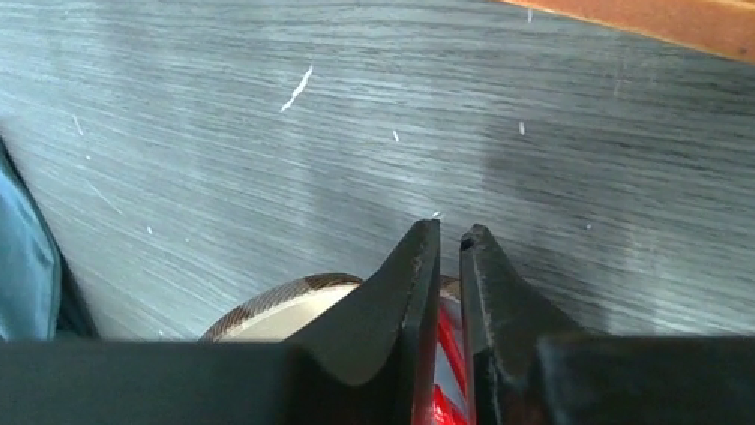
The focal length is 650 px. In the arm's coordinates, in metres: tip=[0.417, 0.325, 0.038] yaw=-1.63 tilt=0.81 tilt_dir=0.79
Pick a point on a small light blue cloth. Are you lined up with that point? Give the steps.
Small light blue cloth: at (9, 295)
Where the gripper would land if it went straight down: (503, 201)
Error right in the image ≈ -0.350 m
Error up in the image ≈ -0.157 m
Image right, in the arm's axes = (cos(yaw), sin(yaw)) = (cos(-1.63), sin(-1.63)) = (-0.059, -0.998)
Image up, in the arm's axes = (-sin(yaw), cos(yaw)) = (0.998, -0.059)
Move = error right × image right + error up × image up = -0.350 × (-0.059, -0.998) + (-0.157) × (0.998, -0.059) = (-0.136, 0.359) m
New position = tip + move = (0.417, 0.325) + (-0.136, 0.359) = (0.281, 0.684) m
Distance to move = √((-0.136)² + 0.359²) = 0.384 m
Lined up (within 0.02 m)? 0.384 ≥ 0.02, so no
